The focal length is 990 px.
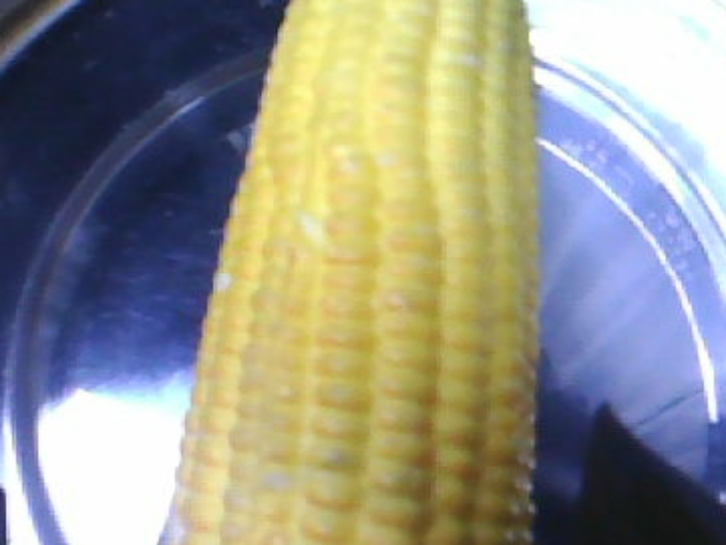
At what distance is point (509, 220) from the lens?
11.6cm

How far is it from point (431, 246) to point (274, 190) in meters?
0.02

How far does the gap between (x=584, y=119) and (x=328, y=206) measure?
0.282 feet

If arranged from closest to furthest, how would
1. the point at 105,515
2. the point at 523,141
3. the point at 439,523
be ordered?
the point at 439,523 → the point at 523,141 → the point at 105,515

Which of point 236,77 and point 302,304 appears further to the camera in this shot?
point 236,77

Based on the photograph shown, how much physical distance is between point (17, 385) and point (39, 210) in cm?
3.2

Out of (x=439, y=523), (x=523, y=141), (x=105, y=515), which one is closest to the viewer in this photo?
(x=439, y=523)

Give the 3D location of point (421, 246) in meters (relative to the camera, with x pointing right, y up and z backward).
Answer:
(0.006, 0.003, -0.109)

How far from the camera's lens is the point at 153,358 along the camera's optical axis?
6.84 inches

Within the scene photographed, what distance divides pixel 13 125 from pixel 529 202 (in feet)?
0.34

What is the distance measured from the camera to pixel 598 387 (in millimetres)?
172

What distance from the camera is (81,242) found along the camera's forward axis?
0.18m

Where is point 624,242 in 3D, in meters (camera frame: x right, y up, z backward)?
(0.045, 0.005, -0.178)

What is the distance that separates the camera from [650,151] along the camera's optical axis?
0.18m

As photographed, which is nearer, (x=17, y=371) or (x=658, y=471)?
(x=658, y=471)

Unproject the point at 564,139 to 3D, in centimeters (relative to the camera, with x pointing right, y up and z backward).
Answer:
(3.6, 2.4, -18.1)

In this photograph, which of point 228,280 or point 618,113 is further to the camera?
point 618,113

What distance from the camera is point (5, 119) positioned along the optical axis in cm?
17.6

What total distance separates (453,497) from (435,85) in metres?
0.05

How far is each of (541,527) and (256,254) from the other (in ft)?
0.26

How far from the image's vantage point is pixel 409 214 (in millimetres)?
109

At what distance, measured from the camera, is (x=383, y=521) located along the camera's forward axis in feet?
0.33

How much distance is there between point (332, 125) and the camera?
11.4 cm
